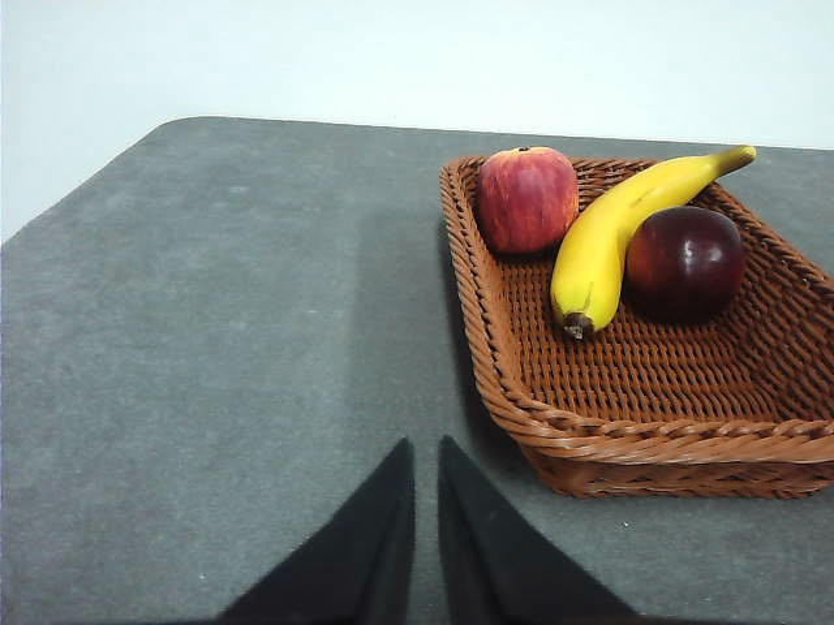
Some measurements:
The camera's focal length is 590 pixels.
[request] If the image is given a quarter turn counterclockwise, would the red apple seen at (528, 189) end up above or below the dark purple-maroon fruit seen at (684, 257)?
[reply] below
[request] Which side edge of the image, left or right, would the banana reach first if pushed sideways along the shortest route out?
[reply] right
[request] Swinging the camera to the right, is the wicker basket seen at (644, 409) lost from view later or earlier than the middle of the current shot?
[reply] later
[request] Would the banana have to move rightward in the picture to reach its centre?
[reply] no
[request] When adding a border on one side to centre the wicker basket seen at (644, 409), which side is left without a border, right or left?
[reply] left
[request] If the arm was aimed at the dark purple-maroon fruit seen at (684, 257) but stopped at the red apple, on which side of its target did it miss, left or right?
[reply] left
